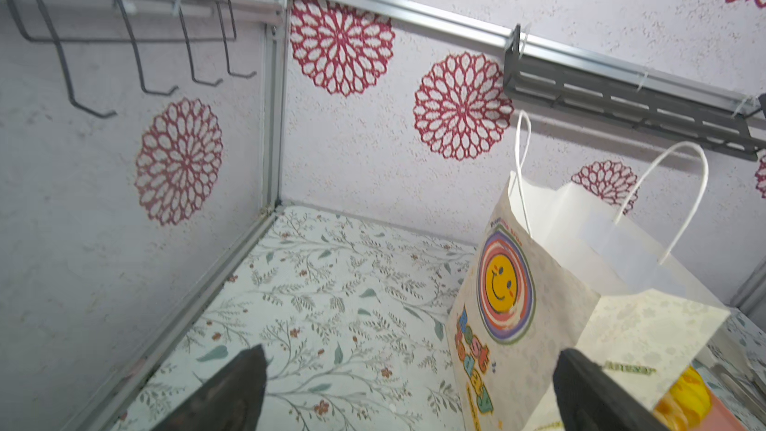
Relative to the gripper, the bag @ (652,329) is on the right.
The remaining forward travel before the fingers are even with the bag @ (652,329) is 10.3 centimetres.
